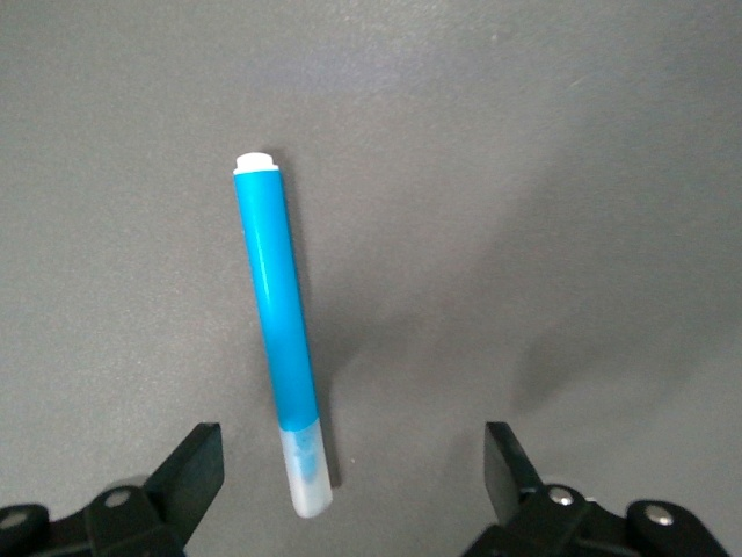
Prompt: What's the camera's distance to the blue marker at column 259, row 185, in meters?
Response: 0.146 m

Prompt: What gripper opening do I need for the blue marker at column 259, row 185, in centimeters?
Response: 1.4 cm

